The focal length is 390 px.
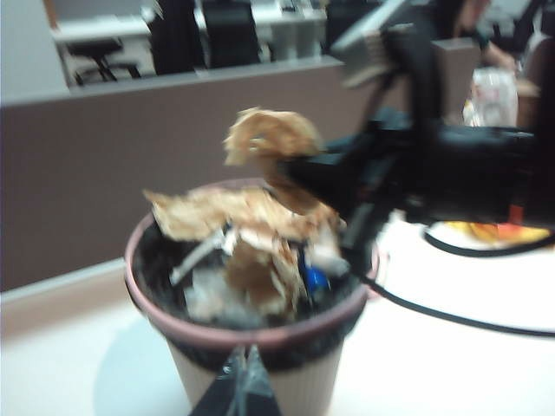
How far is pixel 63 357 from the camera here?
594 mm

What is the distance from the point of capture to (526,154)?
0.199m

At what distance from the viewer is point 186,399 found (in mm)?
535

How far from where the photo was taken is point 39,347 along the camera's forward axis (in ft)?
2.003

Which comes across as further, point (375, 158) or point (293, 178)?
point (293, 178)

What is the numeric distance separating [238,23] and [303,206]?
10.252 ft

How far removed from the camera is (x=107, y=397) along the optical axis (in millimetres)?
540

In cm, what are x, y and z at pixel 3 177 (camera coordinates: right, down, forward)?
(-40.6, -4.6, 57.1)

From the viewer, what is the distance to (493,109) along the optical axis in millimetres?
905

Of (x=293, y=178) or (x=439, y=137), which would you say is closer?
(x=439, y=137)

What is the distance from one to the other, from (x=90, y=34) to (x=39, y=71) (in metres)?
1.648

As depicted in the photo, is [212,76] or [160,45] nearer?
[212,76]

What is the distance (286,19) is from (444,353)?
388.9cm

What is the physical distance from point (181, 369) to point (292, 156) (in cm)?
27.7

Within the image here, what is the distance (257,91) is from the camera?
2.254ft

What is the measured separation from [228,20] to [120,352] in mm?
2936

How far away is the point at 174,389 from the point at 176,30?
263.9cm

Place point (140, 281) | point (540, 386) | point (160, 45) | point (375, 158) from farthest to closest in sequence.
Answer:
1. point (160, 45)
2. point (540, 386)
3. point (140, 281)
4. point (375, 158)

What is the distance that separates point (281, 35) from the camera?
392.3cm

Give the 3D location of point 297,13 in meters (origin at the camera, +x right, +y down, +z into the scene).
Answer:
(0.130, -1.952, 3.944)

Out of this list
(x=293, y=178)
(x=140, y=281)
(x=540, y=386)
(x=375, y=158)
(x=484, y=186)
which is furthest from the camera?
(x=540, y=386)

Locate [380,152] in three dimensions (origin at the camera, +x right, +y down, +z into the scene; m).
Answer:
(0.060, -0.035, 0.247)

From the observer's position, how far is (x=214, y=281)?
1.280ft
